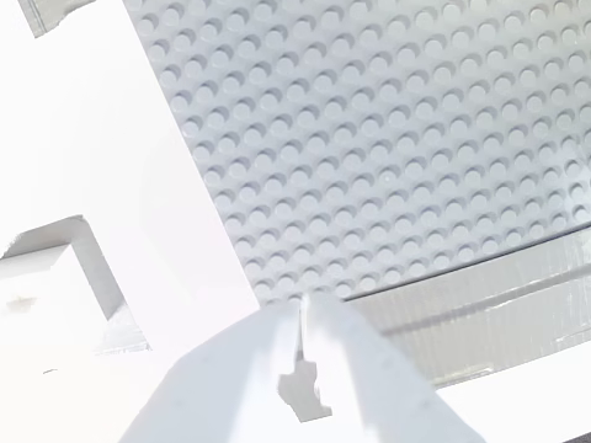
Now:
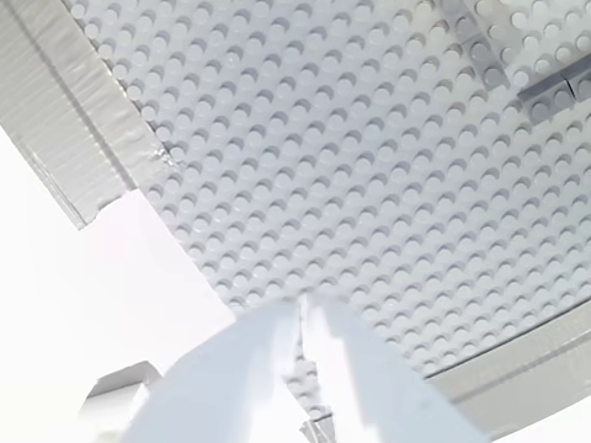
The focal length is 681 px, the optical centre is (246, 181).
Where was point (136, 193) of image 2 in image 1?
out of view
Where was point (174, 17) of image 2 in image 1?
out of view
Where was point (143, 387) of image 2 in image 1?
[70, 249]
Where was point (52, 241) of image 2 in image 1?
[1, 50]
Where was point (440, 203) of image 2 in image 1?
[466, 63]
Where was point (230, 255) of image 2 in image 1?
[210, 86]
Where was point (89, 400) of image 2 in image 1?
[3, 262]
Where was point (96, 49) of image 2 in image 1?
out of view
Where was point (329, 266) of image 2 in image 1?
[325, 116]
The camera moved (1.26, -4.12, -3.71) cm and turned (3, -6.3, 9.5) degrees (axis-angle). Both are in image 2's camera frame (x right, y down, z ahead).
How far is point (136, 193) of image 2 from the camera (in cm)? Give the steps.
Same point in image 1: out of view, so can't triangulate
Depth by eye ≈ 22.5 cm
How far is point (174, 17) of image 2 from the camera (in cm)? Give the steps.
Same point in image 1: out of view, so can't triangulate
Depth by eye ≈ 19.5 cm
